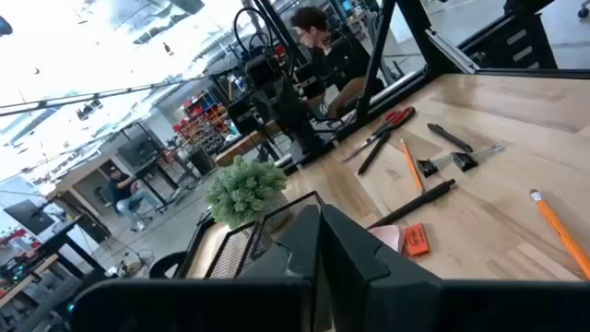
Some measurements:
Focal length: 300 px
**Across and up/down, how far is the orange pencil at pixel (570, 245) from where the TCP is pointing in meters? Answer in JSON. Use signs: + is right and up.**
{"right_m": 0.200, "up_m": -0.078}

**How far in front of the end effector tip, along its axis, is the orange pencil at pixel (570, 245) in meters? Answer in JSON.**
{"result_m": 0.098}

